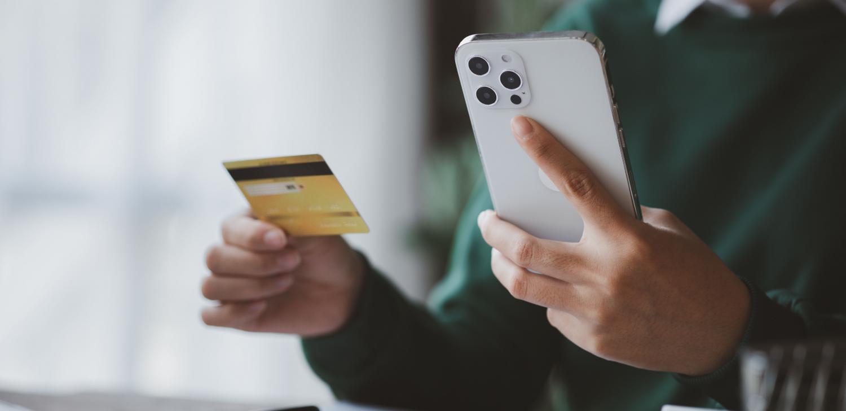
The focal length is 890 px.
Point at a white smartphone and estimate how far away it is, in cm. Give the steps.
Location: (556, 106)
Opposite edges: (514, 35), (580, 236)
Apparent span = sqrt((580 - 514)**2 + (236 - 35)**2) = 212 px
Physical span ~ 10.6 cm
Distance = focal length * physical span / apparent span = 890 * 10.6 / 212 = 44.5 cm
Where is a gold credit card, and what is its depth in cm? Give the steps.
Location: (296, 195)
Opposite edges: (223, 162), (369, 231)
Apparent span = sqrt((369 - 223)**2 + (231 - 162)**2) = 161 px
Physical span ~ 9.4 cm
Distance = focal length * physical span / apparent span = 890 * 9.4 / 161 = 52.0 cm
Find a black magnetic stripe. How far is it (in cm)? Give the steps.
Location: (281, 171)
Opposite edges: (229, 174), (328, 167)
Apparent span = sqrt((328 - 229)**2 + (174 - 167)**2) = 99 px
Physical span ~ 5.7 cm
Distance = focal length * physical span / apparent span = 890 * 5.7 / 99 = 51.2 cm
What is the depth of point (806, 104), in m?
0.641
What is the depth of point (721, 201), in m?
0.646
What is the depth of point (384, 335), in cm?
60.8
